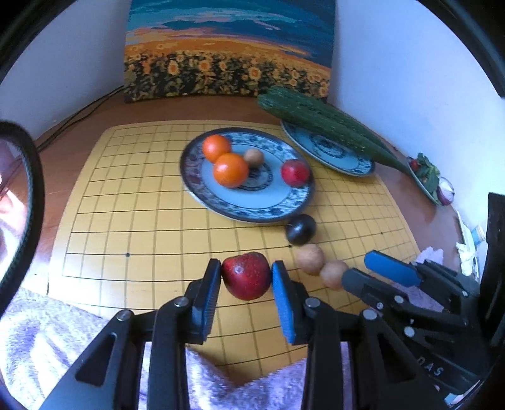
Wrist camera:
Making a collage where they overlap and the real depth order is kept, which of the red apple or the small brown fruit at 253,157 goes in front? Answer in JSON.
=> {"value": "the red apple"}
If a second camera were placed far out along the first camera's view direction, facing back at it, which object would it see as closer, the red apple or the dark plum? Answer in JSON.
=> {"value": "the dark plum"}
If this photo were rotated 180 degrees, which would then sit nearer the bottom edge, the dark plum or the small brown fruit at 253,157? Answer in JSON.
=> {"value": "the small brown fruit"}
